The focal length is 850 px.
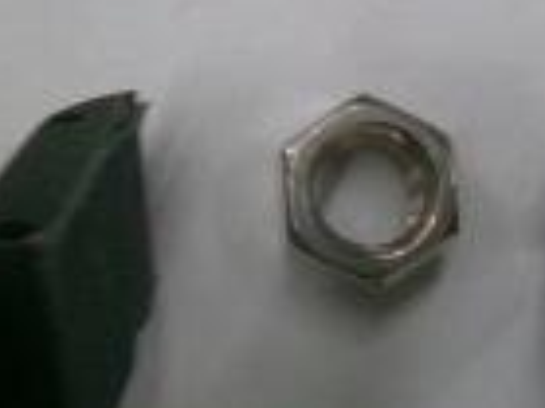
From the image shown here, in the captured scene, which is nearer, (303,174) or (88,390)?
(88,390)

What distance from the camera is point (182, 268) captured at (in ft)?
0.363

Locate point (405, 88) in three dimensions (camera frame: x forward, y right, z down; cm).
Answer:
(11.3, 1.8, -1.5)

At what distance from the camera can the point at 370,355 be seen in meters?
0.111

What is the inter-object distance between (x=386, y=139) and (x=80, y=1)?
4.4cm

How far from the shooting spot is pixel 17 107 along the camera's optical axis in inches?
4.37

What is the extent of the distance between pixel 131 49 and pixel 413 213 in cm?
4.2

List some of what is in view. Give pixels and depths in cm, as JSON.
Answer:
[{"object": "steel hex nut", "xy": [370, 190], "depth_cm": 11.2}]

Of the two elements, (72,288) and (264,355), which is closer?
(72,288)

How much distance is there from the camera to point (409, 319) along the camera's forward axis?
11.1 centimetres

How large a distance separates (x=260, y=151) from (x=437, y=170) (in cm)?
2.4

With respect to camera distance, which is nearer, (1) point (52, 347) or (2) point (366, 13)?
(1) point (52, 347)

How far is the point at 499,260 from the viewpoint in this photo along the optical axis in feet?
0.367

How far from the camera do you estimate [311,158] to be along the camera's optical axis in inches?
3.93

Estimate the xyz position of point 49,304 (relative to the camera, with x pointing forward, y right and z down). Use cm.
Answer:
(7.1, -1.8, 0.8)

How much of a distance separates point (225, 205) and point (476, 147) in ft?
0.112

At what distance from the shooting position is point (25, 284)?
70 mm

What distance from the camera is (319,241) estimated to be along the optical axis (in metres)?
0.099
